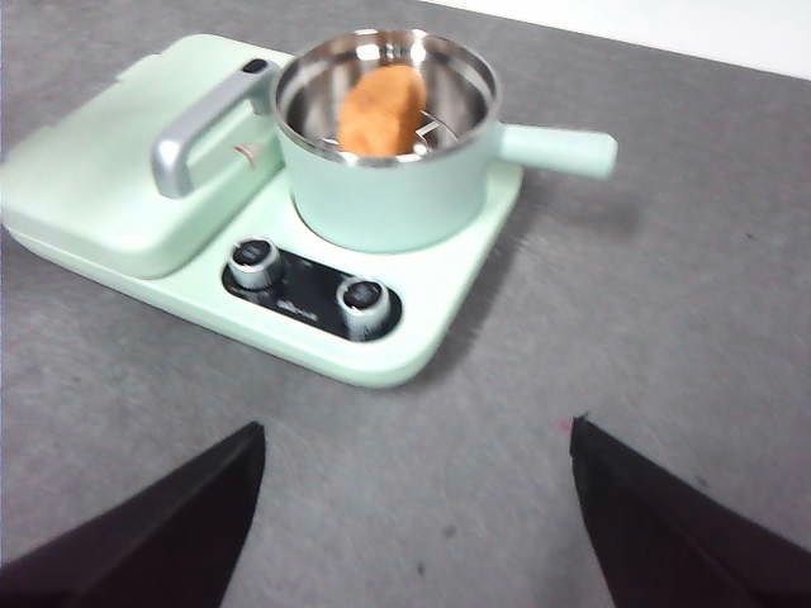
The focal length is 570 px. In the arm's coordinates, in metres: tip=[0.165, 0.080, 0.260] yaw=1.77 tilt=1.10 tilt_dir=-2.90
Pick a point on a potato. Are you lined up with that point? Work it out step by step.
Potato: at (380, 113)
Spot straight below the gripper: below the picture
Gap right in the picture: about -0.032 m
Gap up in the picture: about 0.291 m
Picture right, in the arm's axes = (cos(yaw), sin(yaw)) = (cos(1.77), sin(1.77)) = (-0.198, 0.980)
Picture up, in the arm's axes = (-sin(yaw), cos(yaw)) = (-0.980, -0.198)
Move = gap right * picture right + gap up * picture up = -0.032 * (-0.198, 0.980) + 0.291 * (-0.980, -0.198) = (-0.279, -0.089) m
Goal = tip + move = (0.165, 0.080) + (-0.279, -0.089) = (-0.114, -0.009) m
Distance to move = sqrt((-0.279)^2 + (-0.089)^2) = 0.293 m
Lined up (within 0.02 m)? 0.293 >= 0.02, so no
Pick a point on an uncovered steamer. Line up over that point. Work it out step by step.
Uncovered steamer: at (388, 190)
Spot straight below the gripper: below the picture
Gap right in the picture: about -0.027 m
Gap up in the picture: about 0.236 m
Picture right, in the arm's axes = (cos(yaw), sin(yaw)) = (cos(1.77), sin(1.77)) = (-0.198, 0.980)
Picture up, in the arm's axes = (-sin(yaw), cos(yaw)) = (-0.980, -0.198)
Move = gap right * picture right + gap up * picture up = -0.027 * (-0.198, 0.980) + 0.236 * (-0.980, -0.198) = (-0.226, -0.073) m
Goal = tip + move = (0.165, 0.080) + (-0.226, -0.073) = (-0.061, 0.007) m
Distance to move = sqrt((-0.226)^2 + (-0.073)^2) = 0.237 m
Already lined up (within 0.02 m)? 0.237 >= 0.02, so no
